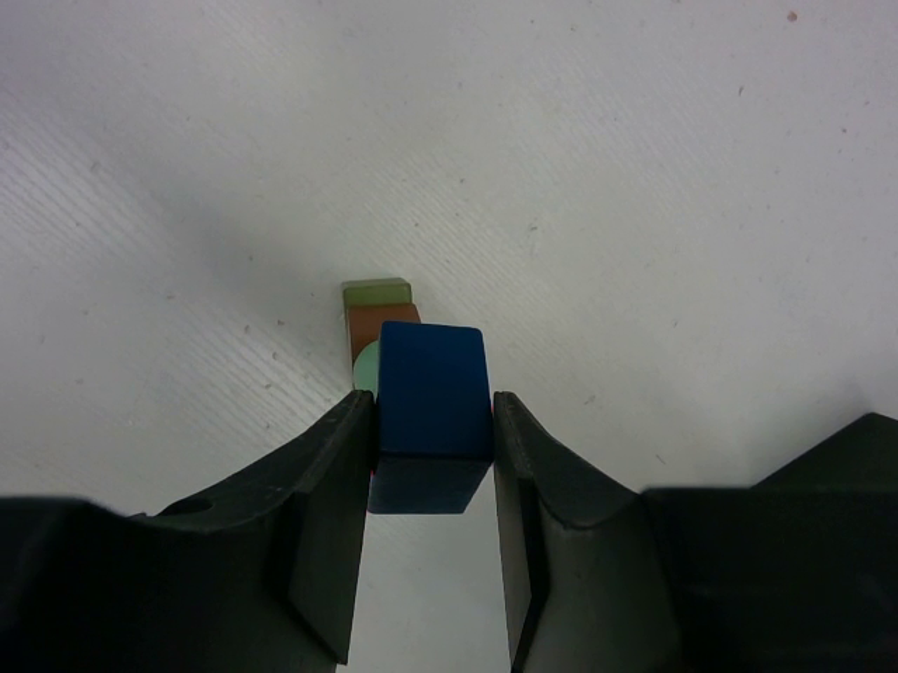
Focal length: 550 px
The approach-axis offset between the TCP and the blue block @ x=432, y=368 is 1.1cm.
